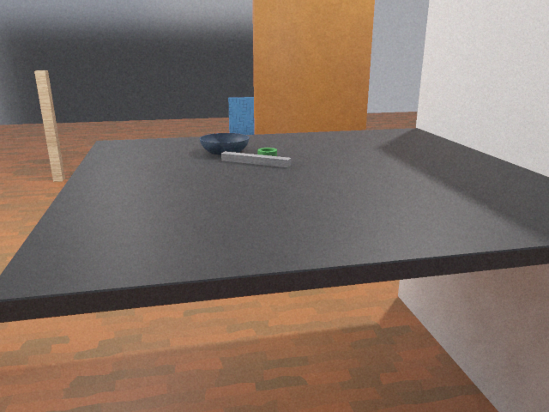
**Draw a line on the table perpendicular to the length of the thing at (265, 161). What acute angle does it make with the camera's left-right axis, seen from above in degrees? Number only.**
69

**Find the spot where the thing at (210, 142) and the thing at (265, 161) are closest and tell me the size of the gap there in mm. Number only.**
18

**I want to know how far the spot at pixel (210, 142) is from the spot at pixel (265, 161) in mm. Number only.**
159

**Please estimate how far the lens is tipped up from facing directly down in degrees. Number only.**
70

